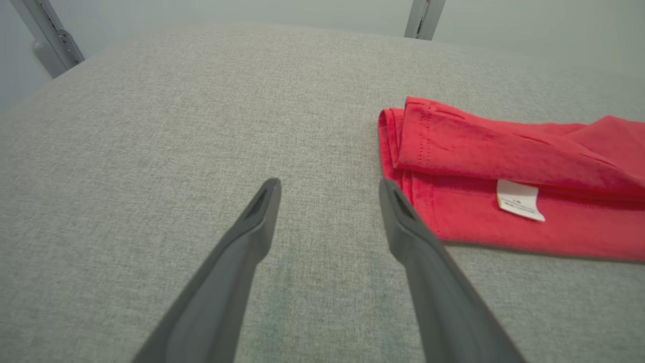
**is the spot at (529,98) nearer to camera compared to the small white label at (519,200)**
No

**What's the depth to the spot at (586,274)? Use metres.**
Approximately 0.138 metres

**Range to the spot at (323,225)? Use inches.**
Approximately 5.8 inches

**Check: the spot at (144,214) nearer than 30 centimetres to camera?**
Yes

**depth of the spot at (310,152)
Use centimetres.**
Approximately 18.2 centimetres

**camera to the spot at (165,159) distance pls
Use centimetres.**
Approximately 17.1 centimetres

